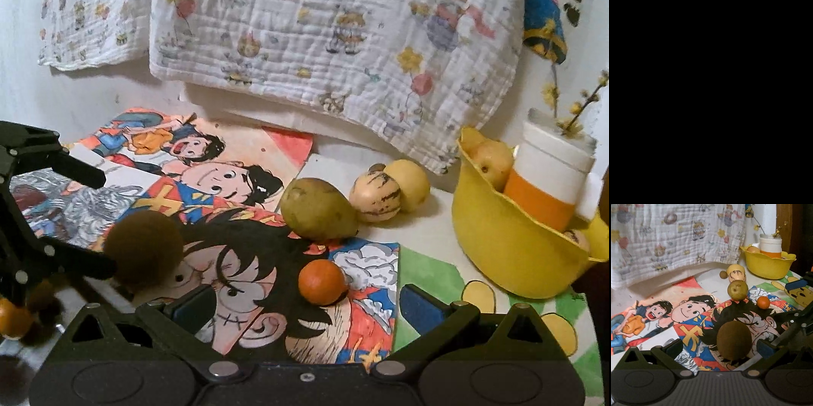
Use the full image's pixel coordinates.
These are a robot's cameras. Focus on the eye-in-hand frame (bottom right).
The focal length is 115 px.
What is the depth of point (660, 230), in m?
0.20
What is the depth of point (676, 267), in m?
0.28
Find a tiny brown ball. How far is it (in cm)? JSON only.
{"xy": [723, 274], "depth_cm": 38.4}
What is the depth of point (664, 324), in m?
0.24
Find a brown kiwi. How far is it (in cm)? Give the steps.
Location: (734, 340)
Opposite edges: (716, 342), (751, 338)
Apparent span = √((751 − 716)² + (342 − 338)²) = 35 px
Actual span ≈ 5.3 cm
Distance = focal length × actual span ÷ apparent span = 115 × 5.3 ÷ 35 = 17.4 cm
